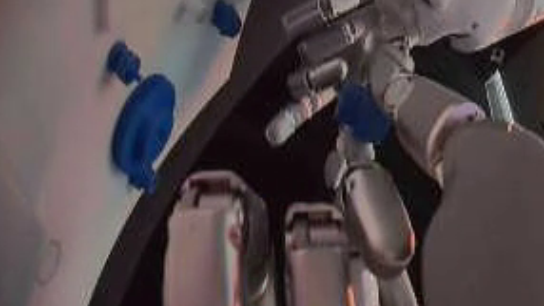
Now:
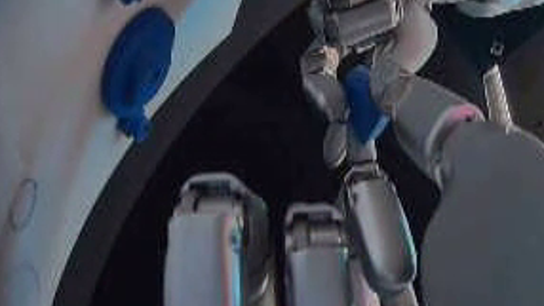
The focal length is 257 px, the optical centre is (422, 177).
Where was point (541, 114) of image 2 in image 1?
[543, 114]
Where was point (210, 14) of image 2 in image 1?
[206, 71]
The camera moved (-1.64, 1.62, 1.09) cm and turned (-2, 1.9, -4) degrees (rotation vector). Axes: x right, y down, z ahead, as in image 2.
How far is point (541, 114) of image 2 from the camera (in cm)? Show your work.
In image 1: (543, 114)
Lens distortion: too large to triangulate
Estimated depth ≈ 213.8 cm
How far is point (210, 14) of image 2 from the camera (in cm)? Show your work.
In image 1: (206, 71)
Lens distortion: too large to triangulate
Estimated depth ≈ 17.1 cm
